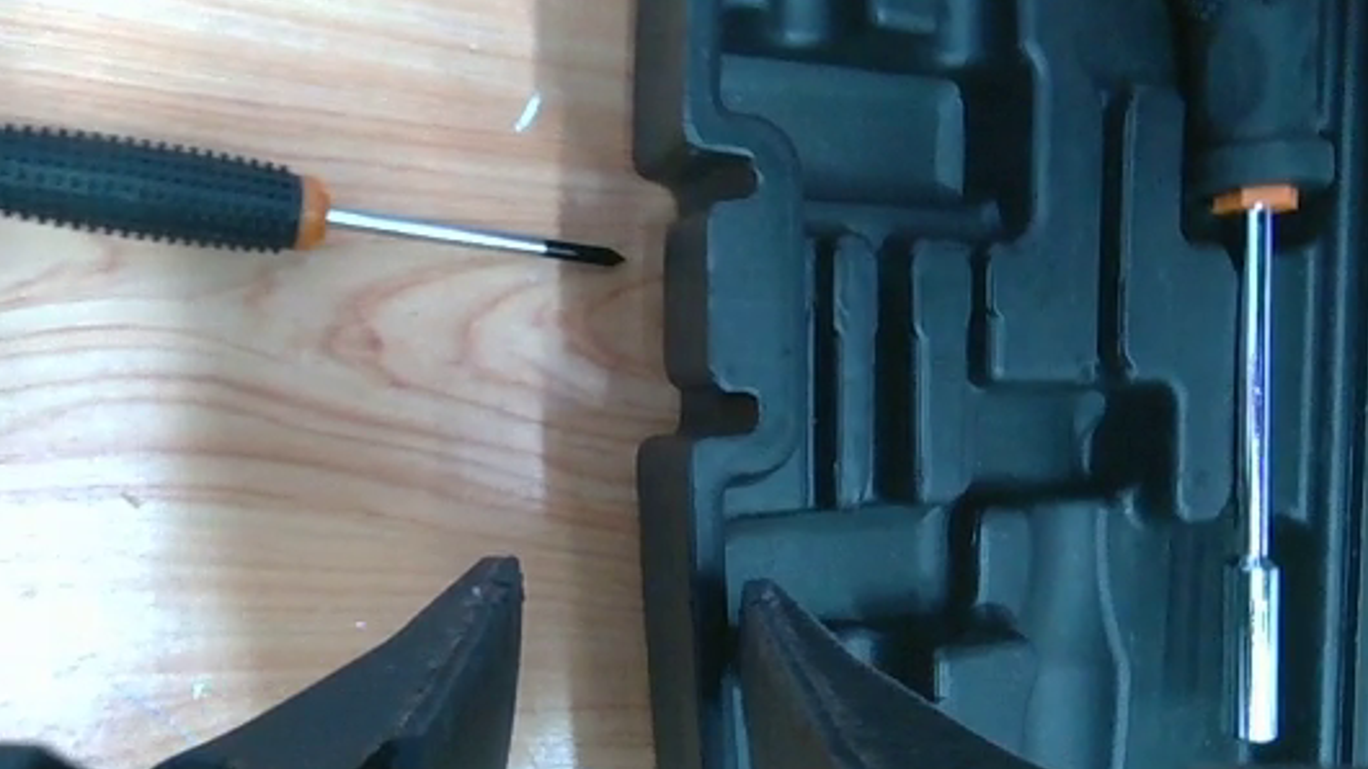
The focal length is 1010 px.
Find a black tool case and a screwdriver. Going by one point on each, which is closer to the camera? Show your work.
Black tool case: at (951, 290), depth ≈ 16.5 cm
Screwdriver: at (78, 179), depth ≈ 13.0 cm
Depths: 13.0 < 16.5
Answer: screwdriver
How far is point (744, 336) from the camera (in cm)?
14.2
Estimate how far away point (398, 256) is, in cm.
15.7
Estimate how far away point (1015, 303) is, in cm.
16.9
